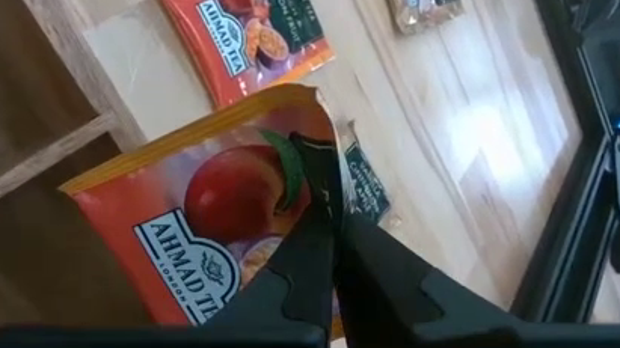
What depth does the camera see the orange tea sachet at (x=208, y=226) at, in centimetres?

10.4 centimetres

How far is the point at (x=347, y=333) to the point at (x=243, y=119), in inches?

1.8 inches

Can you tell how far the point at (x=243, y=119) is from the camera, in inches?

3.9 inches

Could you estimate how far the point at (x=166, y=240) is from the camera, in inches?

4.1 inches

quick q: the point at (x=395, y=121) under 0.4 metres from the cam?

yes

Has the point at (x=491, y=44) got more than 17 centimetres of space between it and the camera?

yes

